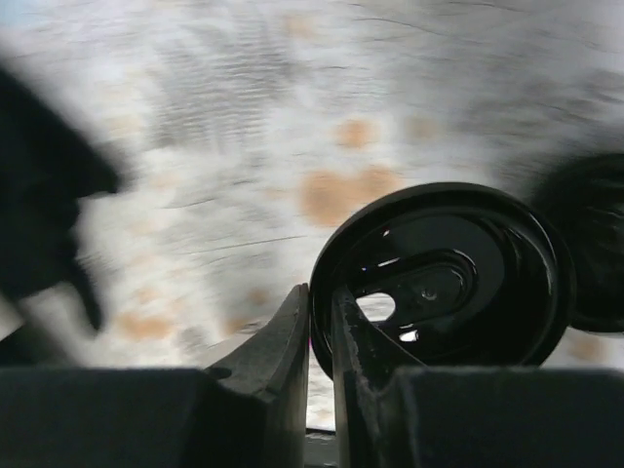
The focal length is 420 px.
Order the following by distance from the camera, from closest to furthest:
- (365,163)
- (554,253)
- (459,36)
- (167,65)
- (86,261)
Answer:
(554,253) → (459,36) → (365,163) → (167,65) → (86,261)

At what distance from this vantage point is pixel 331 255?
144mm

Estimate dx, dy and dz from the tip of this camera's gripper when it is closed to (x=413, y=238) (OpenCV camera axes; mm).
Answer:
(32, -19, -4)

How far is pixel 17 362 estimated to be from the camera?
48.9 centimetres

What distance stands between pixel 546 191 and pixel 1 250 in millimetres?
495

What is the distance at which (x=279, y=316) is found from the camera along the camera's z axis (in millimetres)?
109

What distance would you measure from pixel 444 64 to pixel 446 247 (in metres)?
0.155

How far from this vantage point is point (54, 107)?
1.255 feet

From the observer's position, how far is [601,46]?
0.727 feet

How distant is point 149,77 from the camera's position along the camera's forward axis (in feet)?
1.104

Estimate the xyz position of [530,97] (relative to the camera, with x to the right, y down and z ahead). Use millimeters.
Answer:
(128, -80, 243)

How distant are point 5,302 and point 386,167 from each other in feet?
1.581

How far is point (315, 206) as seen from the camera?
325 millimetres

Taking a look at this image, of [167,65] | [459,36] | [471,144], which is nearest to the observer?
[459,36]

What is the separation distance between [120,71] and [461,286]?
32.1 cm

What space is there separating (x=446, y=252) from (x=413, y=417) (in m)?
0.119

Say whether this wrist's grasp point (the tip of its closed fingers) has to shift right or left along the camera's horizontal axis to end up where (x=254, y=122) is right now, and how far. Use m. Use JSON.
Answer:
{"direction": "left", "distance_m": 0.046}

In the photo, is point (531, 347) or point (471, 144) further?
point (471, 144)

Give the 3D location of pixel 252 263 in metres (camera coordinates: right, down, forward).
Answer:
(-0.052, 0.026, 0.371)

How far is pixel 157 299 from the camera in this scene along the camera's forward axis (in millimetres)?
436

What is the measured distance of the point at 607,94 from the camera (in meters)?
0.228

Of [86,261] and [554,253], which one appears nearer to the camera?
[554,253]

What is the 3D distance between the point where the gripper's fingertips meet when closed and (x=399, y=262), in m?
0.029

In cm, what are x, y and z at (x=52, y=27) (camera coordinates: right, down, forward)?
(-21.4, -17.0, 35.3)

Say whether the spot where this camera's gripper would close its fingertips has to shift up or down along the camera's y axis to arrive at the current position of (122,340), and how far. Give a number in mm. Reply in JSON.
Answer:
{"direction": "down", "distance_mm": 103}

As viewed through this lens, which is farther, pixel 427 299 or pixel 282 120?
pixel 282 120

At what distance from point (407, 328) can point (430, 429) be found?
0.441 ft
